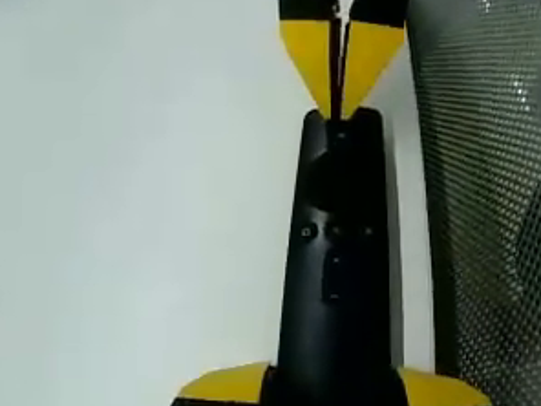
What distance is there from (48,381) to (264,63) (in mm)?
208

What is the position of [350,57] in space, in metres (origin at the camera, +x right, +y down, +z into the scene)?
(0.031, -0.058, 0.145)

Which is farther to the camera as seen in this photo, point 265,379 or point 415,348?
point 415,348

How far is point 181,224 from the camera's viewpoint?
0.172 m

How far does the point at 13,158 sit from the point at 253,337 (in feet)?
0.648

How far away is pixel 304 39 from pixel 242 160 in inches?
2.60

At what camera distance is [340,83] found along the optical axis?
157 millimetres

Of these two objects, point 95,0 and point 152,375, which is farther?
point 95,0

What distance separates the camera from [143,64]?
242mm

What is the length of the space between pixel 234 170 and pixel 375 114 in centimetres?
7.2

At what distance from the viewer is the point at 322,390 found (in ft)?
0.373

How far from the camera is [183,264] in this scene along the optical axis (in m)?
0.162

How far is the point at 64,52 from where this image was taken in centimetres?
27.4

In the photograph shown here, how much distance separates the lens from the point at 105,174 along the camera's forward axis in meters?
0.194

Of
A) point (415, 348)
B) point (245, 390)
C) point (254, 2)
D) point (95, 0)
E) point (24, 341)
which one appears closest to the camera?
point (245, 390)

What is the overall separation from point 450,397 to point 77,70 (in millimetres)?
297

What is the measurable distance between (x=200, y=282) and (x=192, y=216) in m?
0.032

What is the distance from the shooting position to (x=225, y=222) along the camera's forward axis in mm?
169

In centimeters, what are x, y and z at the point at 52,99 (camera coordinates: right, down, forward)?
(-16.1, -6.9, 24.1)

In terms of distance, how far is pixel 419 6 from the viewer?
240mm

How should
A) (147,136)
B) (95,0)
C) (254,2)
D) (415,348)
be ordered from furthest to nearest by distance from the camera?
(95,0), (254,2), (147,136), (415,348)

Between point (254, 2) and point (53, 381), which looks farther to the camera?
point (254, 2)

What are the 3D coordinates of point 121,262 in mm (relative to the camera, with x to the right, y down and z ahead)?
(-69, 27, 166)
